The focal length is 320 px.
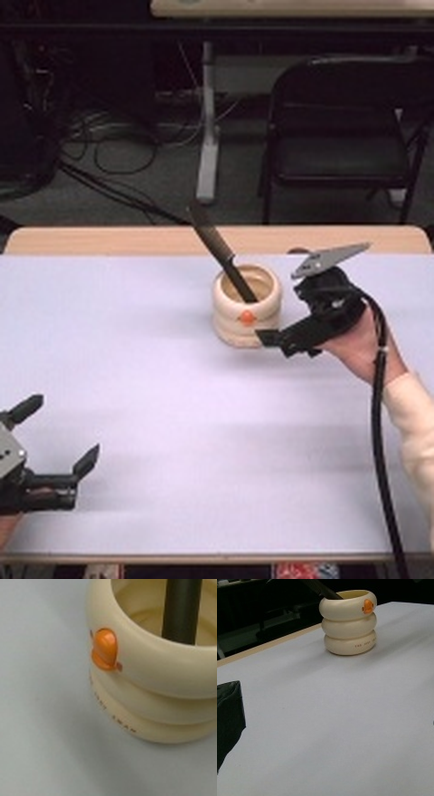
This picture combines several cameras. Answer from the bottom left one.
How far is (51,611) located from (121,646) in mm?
150

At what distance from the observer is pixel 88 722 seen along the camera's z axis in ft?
0.733

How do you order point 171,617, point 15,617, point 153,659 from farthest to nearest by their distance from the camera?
point 15,617 → point 171,617 → point 153,659

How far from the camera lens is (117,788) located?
0.204 meters

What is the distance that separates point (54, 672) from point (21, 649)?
0.120ft

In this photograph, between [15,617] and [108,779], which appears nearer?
[108,779]

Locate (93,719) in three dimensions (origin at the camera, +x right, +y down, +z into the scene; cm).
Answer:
(-1.1, 2.2, 22.5)

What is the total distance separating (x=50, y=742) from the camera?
0.216 metres

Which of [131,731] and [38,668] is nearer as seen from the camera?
[131,731]

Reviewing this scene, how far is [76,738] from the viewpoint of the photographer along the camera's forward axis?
218mm

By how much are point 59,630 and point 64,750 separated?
10.2 centimetres

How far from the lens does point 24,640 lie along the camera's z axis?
25.6cm

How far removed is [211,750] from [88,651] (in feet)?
0.379

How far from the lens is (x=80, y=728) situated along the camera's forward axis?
22.1 cm

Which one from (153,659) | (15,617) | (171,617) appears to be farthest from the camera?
(15,617)

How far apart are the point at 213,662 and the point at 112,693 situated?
0.064 metres

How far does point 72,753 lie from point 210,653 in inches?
4.66

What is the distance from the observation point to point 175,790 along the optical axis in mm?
204

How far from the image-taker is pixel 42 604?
0.275 meters

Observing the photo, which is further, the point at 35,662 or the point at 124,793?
the point at 35,662

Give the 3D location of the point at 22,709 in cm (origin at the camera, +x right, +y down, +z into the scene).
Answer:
(-6.2, 1.6, 22.7)

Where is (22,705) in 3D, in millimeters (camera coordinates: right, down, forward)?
(-63, 13, 229)

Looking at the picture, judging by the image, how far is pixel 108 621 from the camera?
144 mm
